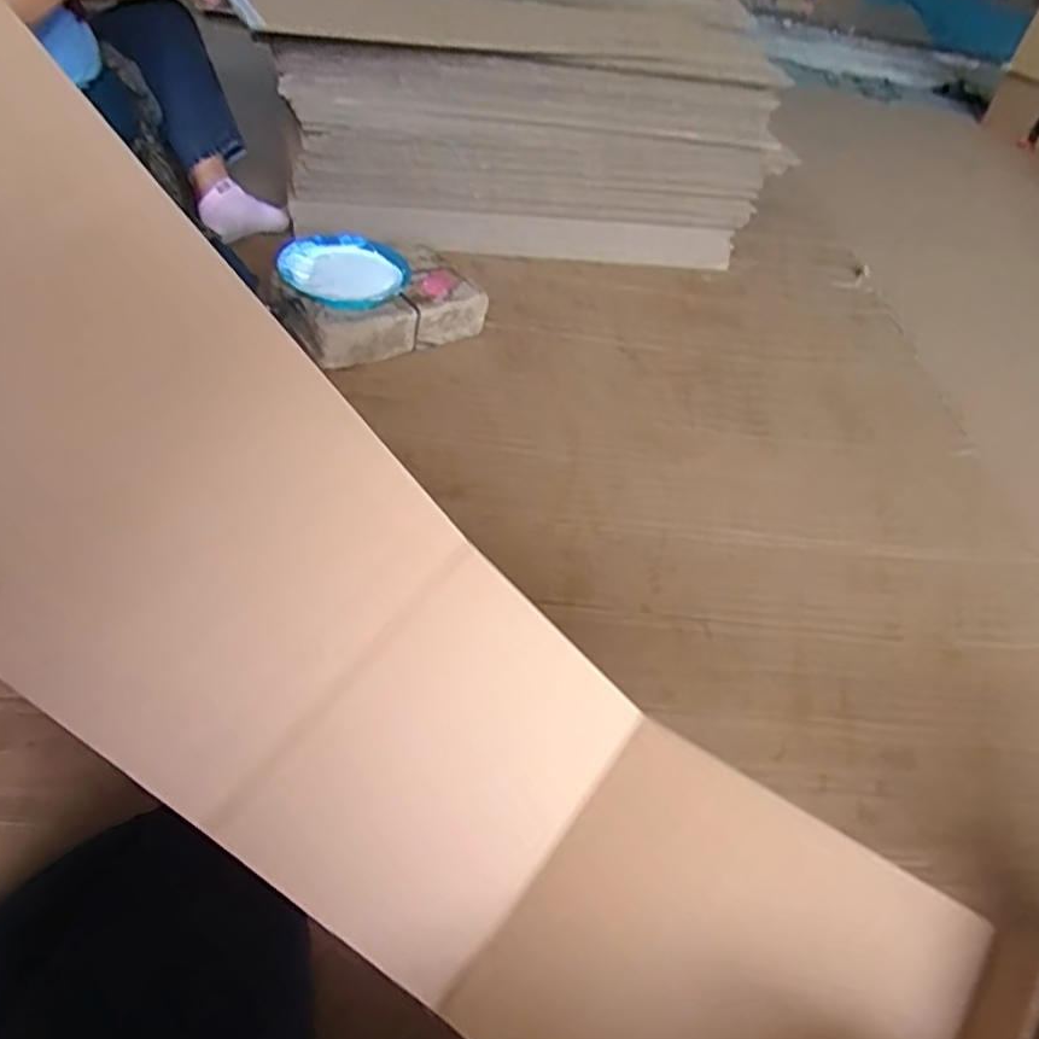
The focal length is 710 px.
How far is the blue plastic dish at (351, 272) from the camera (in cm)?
122.7
